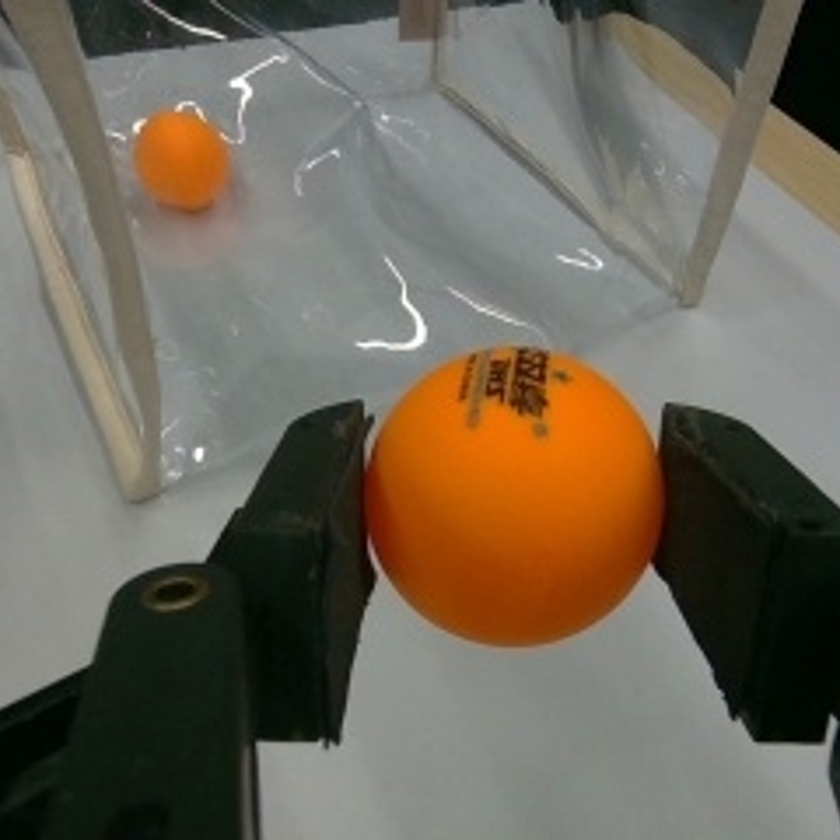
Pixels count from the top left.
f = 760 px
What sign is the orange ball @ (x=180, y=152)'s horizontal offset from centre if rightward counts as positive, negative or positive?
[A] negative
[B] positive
A
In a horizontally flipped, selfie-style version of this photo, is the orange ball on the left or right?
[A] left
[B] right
B
